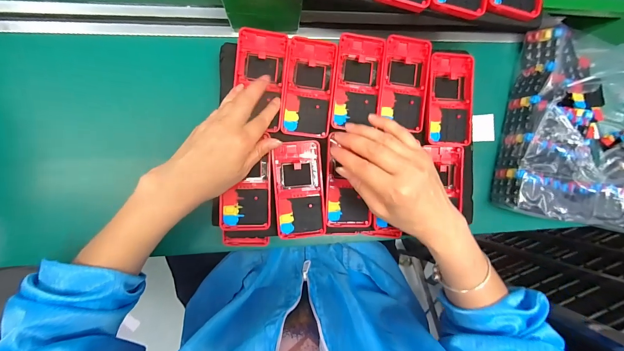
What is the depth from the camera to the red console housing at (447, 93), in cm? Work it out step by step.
Edges: (451, 52), (448, 144)
Physical size across the view ≈ 12.5 cm
Apparent size = √((451 − 448)² + (144 − 52)²) = 92 px
Focal length ≈ 290 px
Depth = focal length × physical size / apparent size = 290 × 12.5 / 92 = 39.4 cm
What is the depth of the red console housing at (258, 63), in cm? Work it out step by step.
Edges: (277, 32), (267, 131)
Physical size across the view ≈ 12.4 cm
Apparent size = √((277 − 267)² + (131 − 32)²) = 100 px
Depth = focal length × physical size / apparent size = 290 × 12.4 / 100 = 36.0 cm
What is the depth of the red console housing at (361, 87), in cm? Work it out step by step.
Edges: (353, 33), (343, 128)
Physical size across the view ≈ 12.3 cm
Apparent size = √((353 − 343)² + (128 − 33)²) = 96 px
Depth = focal length × physical size / apparent size = 290 × 12.3 / 96 = 37.2 cm
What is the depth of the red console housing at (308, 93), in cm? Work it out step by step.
Edges: (312, 39), (302, 136)
Physical size across the view ≈ 12.4 cm
Apparent size = √((312 − 302)² + (136 − 39)²) = 98 px
Depth = focal length × physical size / apparent size = 290 × 12.4 / 98 = 36.7 cm
